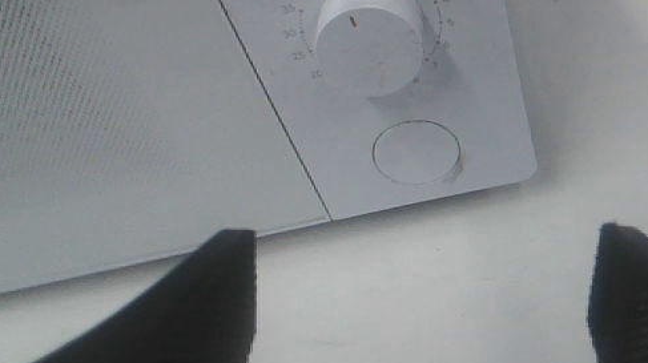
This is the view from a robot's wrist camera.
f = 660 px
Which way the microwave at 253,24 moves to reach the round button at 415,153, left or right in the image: right.
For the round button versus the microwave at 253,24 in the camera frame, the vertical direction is down.
